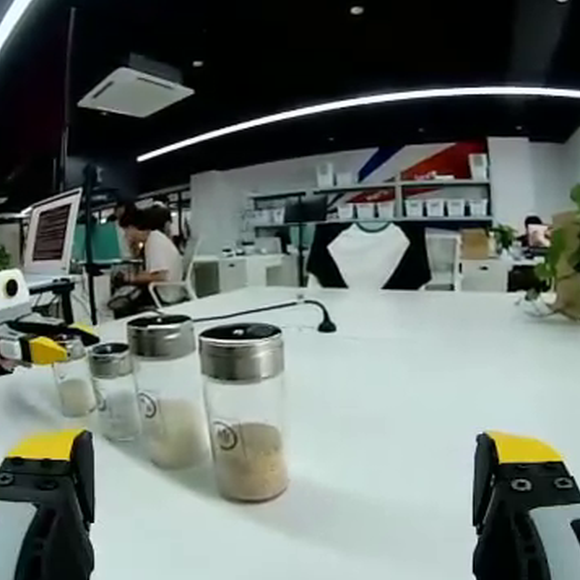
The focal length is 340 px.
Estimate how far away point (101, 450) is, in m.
0.254
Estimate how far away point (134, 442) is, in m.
0.276
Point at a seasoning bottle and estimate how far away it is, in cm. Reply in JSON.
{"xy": [242, 354], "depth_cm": 18.9}
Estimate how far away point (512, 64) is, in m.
2.445
